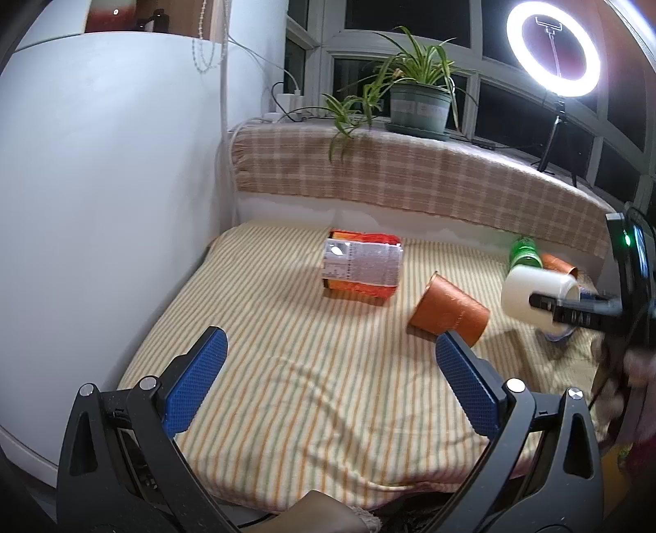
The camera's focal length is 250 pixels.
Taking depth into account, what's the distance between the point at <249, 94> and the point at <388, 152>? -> 350 mm
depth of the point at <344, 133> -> 357 mm
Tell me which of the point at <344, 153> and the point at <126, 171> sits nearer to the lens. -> the point at <126, 171>
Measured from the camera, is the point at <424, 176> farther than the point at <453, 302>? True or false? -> true
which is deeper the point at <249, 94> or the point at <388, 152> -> the point at <249, 94>
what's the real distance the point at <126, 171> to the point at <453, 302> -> 438 mm
